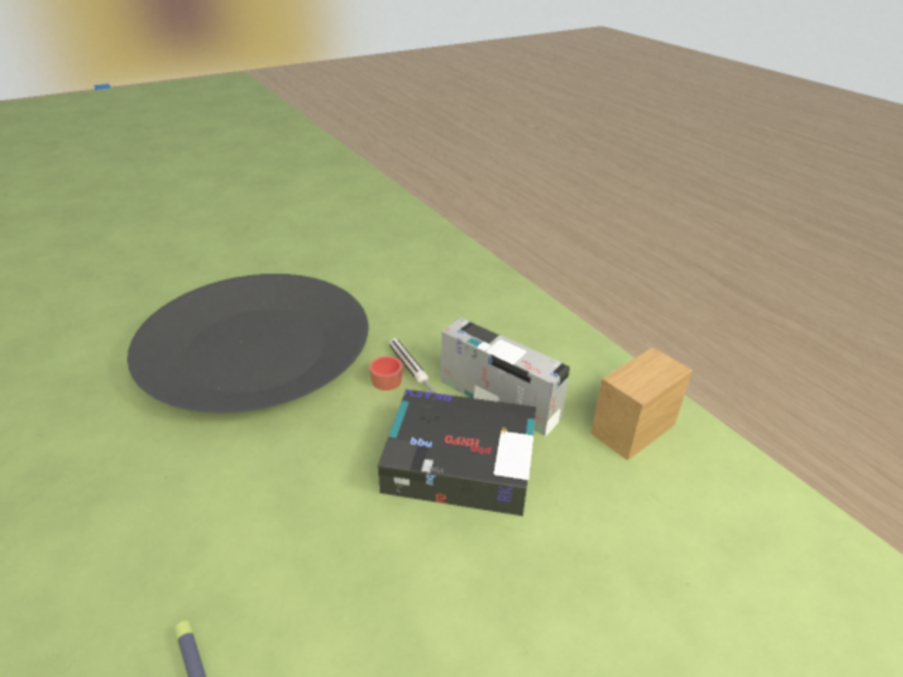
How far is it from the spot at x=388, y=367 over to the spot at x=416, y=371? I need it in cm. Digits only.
3
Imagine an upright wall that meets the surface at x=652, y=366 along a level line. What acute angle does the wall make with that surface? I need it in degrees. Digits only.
90
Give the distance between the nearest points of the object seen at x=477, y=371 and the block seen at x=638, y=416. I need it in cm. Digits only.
3
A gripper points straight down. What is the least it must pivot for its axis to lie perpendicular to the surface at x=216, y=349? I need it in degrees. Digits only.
0
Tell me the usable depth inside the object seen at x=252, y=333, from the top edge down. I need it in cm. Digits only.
2
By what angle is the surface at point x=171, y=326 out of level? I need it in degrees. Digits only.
22
